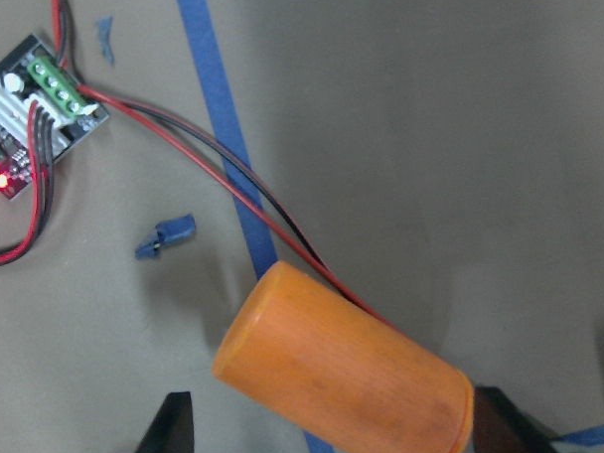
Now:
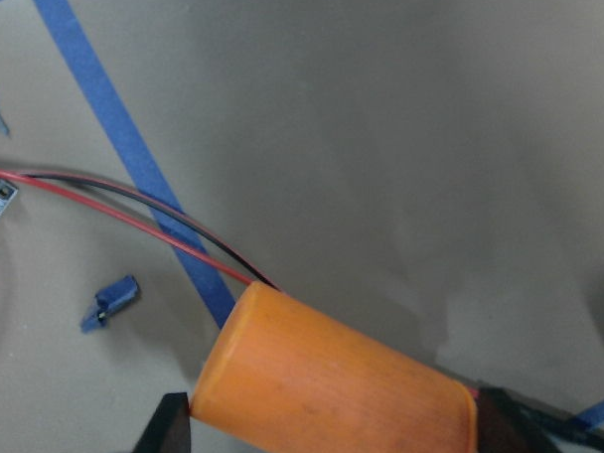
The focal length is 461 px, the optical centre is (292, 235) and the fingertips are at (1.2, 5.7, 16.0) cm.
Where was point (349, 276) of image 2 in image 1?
[386, 261]
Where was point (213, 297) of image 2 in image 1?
[259, 252]
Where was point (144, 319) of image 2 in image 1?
[193, 260]
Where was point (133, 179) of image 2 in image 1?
[214, 129]
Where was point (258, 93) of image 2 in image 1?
[344, 76]
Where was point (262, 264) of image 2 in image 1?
[311, 232]
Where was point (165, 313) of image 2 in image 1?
[213, 257]
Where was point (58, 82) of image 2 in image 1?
[167, 26]
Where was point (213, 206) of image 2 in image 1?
[279, 170]
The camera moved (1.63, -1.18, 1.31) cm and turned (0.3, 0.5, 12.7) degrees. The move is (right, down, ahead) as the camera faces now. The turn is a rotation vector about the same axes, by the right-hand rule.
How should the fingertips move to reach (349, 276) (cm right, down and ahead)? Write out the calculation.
Same point in image 1: (386, 261)
Lens distortion: small
With the camera's turn undone = (386, 261) rotated by (-0.3, -0.5, -12.7) degrees = (386, 243)
Disparity in x = 386 - 349 = 37 px
Pixels from centre = 386 - 292 = 94 px
Depth = (focal length × move right - pixels from centre × move ahead) / disparity = (461 × 1.63 - 94 × 1.31) / 37 = (751.43 - 123.14) / 37 = 628.29 / 37 = 17.0 cm
Right of the camera = (x - centre x) × depth / focal length = (349 - 292) × 17.0 / 461 = 2.1 cm
Down from the camera = (y - centre y) × depth / focal length = (276 - 235) × 17.0 / 461 = 1.5 cm
From the fingertips = (right, down, depth) - fingertips = (2.1, 1.5, 17.0) - (1.2, 5.7, 16.0) = (0.9, -4.2, 1.0) cm
If I closed now, would that point be between the fingertips? no
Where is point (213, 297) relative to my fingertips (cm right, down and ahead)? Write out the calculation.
Same point in image 1: (259, 252)
Lens distortion: small
With the camera's turn undone = (259, 252) rotated by (-0.3, -0.5, -12.7) degrees = (260, 262)
Disparity in x = 260 - 213 = 47 px
Pixels from centre = 260 - 292 = -32 px
Depth = (focal length × move right - pixels from centre × move ahead) / disparity = (461 × 1.63 - (-32) × 1.31) / 47 = (751.43 - (-41.92)) / 47 = 793.35 / 47 = 16.9 cm
Right of the camera = (x - centre x) × depth / focal length = (213 - 292) × 16.9 / 461 = -2.9 cm
Down from the camera = (y - centre y) × depth / focal length = (297 - 235) × 16.9 / 461 = 2.3 cm
From the fingertips = (right, down, depth) - fingertips = (-2.9, 2.3, 16.9) - (1.2, 5.7, 16.0) = (-4.1, -3.4, 0.9) cm
If I closed now, would that point be between the fingertips? no
